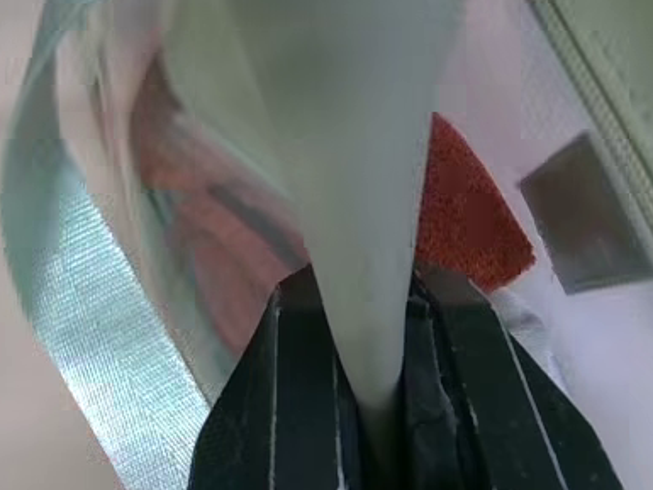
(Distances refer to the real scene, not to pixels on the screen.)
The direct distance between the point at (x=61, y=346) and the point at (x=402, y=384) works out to 2.8 inches.
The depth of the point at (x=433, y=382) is 2.6 inches.
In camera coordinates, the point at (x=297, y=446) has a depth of 2.3 inches.
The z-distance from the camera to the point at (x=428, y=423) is 2.5 inches.
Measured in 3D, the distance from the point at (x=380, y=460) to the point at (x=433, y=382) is 0.4 inches.
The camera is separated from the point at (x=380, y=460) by 2.6 inches.
